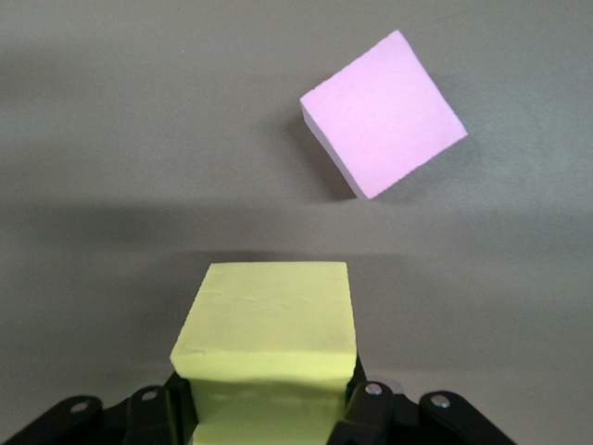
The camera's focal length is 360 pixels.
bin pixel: can't see any bin
